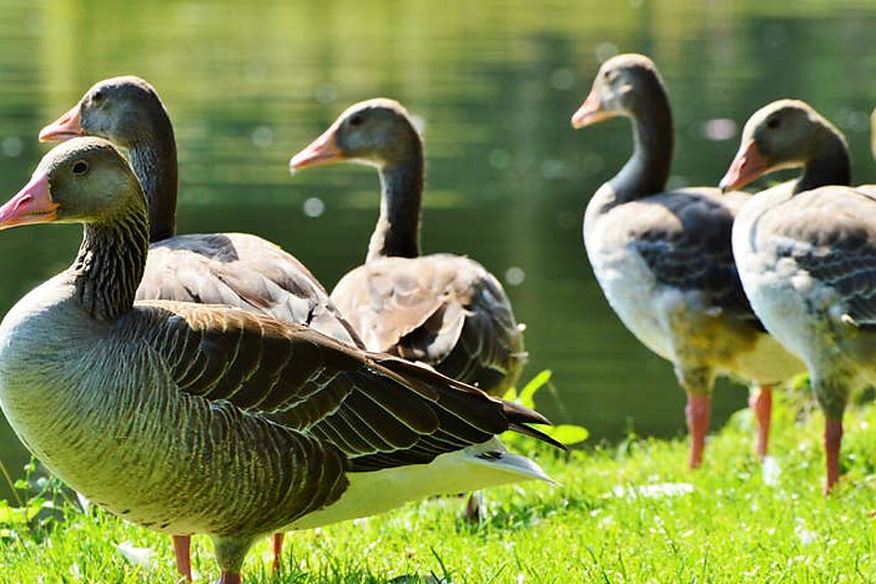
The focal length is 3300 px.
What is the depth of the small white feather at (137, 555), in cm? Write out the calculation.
Edge pixels: (116, 550), (157, 562)
Physical size: about 18.4 cm
Size in the image = sqrt((157 - 116)^2 + (562 - 550)^2) = 43 px
Depth = focal length * physical size / size in the image = 3300 * 18.4 / 43 = 1412.1 cm
